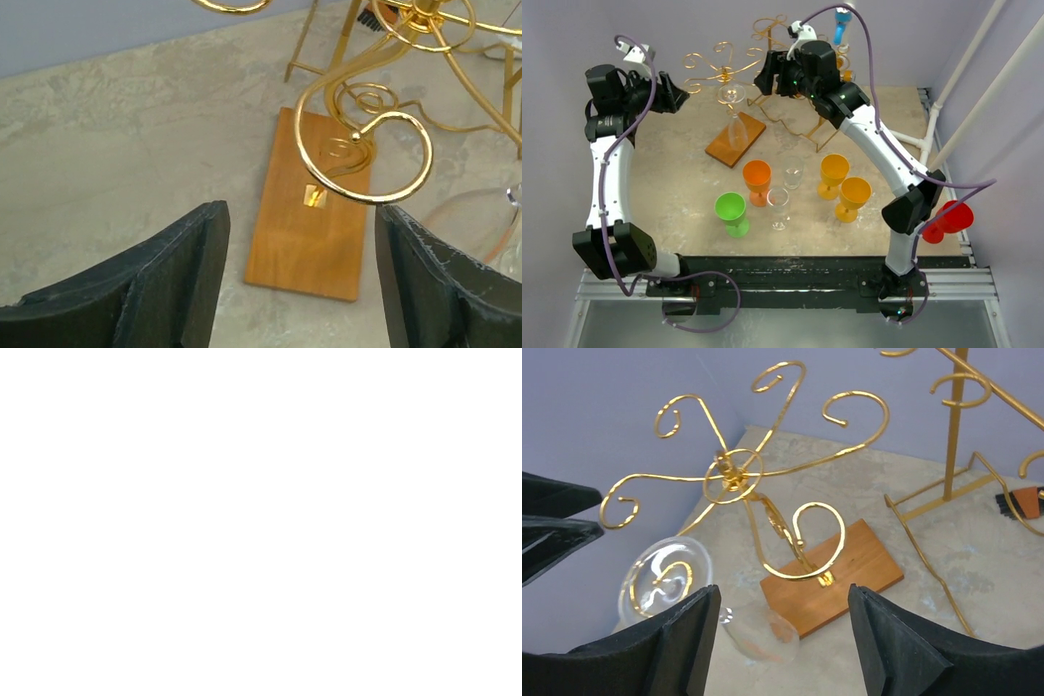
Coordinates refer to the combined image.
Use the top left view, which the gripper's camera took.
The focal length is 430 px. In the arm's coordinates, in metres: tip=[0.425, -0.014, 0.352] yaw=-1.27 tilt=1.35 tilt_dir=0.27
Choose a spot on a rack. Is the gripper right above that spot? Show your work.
Rack: at (413, 12)
Going straight down, the gripper lands at: (269, 321)
Offset right in the image ~ 0.057 m
Offset up in the image ~ 0.117 m
Image right, in the arm's axes = (cos(yaw), sin(yaw)) = (cos(-1.27), sin(-1.27)) = (0.296, -0.955)
Image up, in the arm's axes = (-sin(yaw), cos(yaw)) = (0.955, 0.296)
Move = offset right * image right + offset up * image up = 0.057 * (0.296, -0.955) + 0.117 * (0.955, 0.296) = (0.129, -0.020) m
Target = tip + move = (0.425, -0.014) + (0.129, -0.020) = (0.554, -0.034) m
Distance to move = sqrt(0.129**2 + (-0.020)**2) = 0.131 m
Lined up (within 0.02 m)? 0.131 >= 0.02, so no
